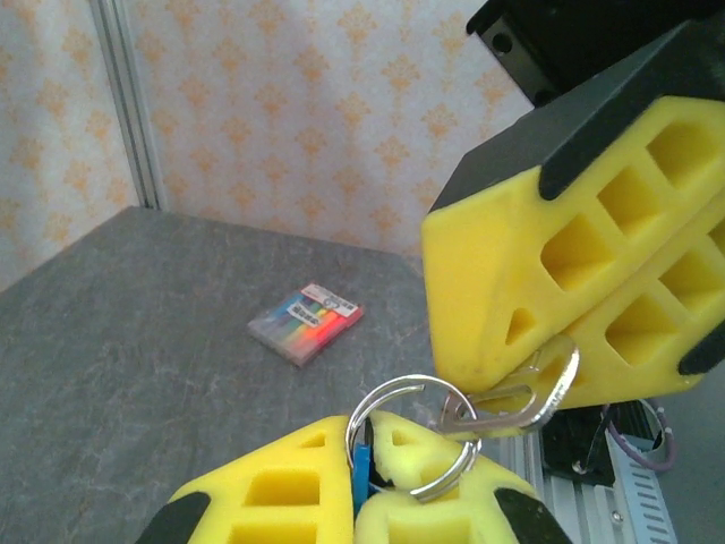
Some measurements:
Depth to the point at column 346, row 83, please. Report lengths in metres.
0.702
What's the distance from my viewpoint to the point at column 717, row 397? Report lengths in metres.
0.554
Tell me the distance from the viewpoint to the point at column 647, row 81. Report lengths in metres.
0.068
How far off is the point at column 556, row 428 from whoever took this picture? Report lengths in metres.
0.487
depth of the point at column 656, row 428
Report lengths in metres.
0.506
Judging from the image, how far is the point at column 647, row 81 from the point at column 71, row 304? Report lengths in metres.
0.716
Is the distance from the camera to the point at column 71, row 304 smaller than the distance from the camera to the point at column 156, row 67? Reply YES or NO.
YES.
